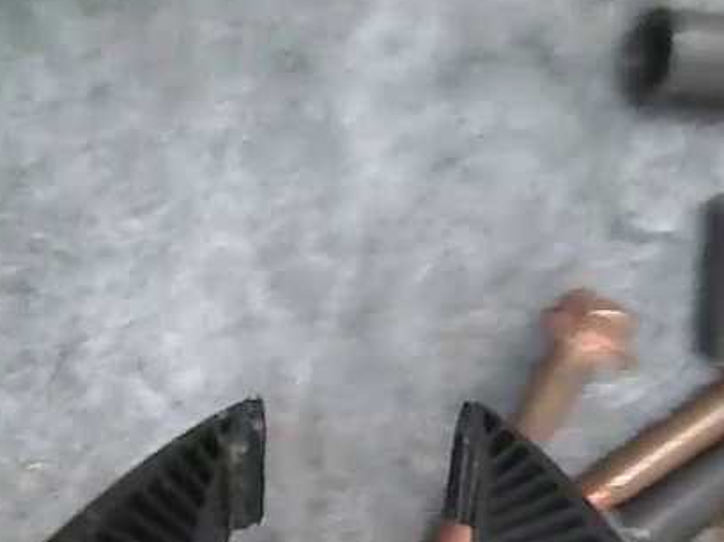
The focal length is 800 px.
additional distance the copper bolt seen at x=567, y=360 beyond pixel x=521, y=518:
7.1 cm
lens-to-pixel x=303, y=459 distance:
17.1 cm
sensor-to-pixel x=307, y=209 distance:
15.6 cm
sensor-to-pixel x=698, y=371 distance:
19.4 cm
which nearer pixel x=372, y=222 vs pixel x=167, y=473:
Pixel x=167, y=473
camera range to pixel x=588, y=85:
16.7 cm
